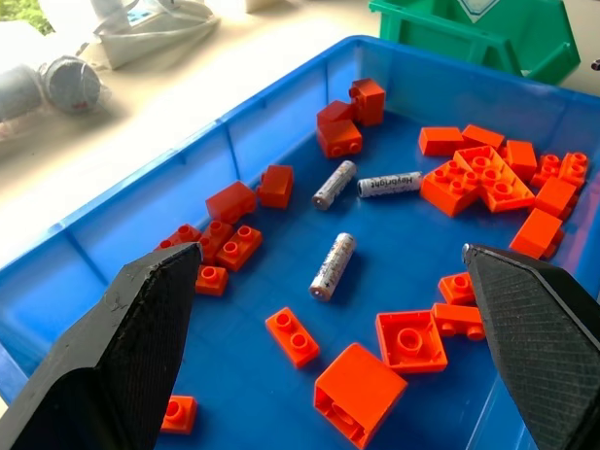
Input: Compute the norm of the vector from the blue bin at (280, 128) to pixel (200, 420). No need to be exact.
Output: approximately 20 centimeters
Input: At what distance from the camera does pixel (367, 210) appear? No need to be exact.
Output: approximately 27 centimeters
Input: Checking: how far is the blue bin at (280, 128) from my camera right now? No need to be exact.
Output: approximately 29 centimeters
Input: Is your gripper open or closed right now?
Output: My gripper is open, with its two dark fingers spread well apart.
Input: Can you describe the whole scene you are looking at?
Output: I'm looking down into a blue plastic bin that holds scattered orange-red toy bricks and a few small batteries. My two dark gripper fingers reach in from the left and right edges. Beyond the bin is a pale surface with a green plastic container and some items in clear plastic.
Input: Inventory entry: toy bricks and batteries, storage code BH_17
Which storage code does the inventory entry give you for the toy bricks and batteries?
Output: The storage code in the entry is BH_17.
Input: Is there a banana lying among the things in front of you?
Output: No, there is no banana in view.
